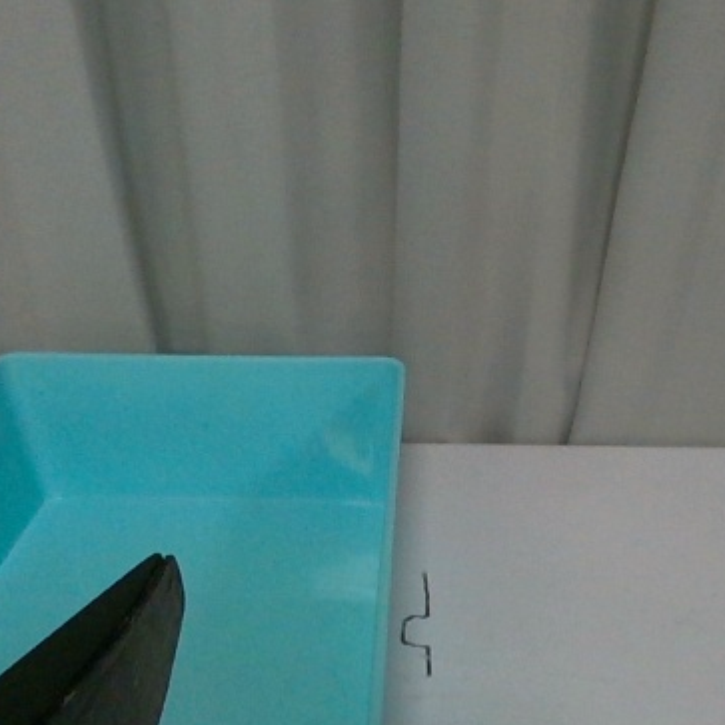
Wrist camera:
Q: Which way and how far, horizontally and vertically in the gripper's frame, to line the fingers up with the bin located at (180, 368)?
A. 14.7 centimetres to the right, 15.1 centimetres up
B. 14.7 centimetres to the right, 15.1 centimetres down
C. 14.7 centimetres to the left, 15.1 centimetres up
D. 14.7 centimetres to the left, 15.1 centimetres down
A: D
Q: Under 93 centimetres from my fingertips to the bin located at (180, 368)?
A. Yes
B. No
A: A
